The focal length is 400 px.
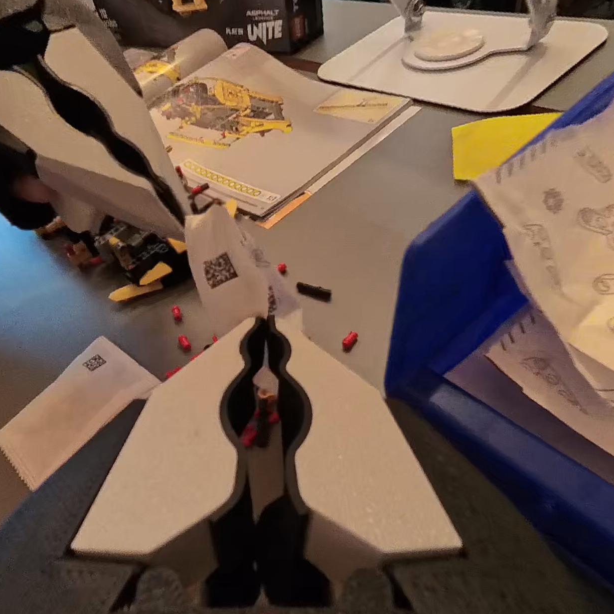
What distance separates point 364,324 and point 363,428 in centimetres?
15.6

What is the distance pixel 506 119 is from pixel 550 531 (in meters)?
0.320

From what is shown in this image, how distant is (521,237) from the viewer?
0.134 meters

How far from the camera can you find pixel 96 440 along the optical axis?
0.077 metres

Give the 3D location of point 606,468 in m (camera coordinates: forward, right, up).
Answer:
(0.136, 0.097, -0.054)

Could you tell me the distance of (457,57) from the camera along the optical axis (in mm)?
428

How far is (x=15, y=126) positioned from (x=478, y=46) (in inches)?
16.31

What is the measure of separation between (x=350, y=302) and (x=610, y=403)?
0.480ft

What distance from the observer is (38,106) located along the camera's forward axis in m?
0.166

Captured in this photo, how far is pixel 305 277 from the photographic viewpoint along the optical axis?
273 mm

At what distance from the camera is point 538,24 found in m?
0.401

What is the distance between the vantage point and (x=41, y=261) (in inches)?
13.10

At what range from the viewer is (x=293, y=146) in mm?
389

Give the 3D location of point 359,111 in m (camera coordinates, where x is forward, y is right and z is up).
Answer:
(0.410, 0.044, 0.175)

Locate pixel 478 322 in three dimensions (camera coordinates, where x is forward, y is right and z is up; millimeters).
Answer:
(176, 70, -8)

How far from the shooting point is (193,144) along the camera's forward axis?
41.1cm
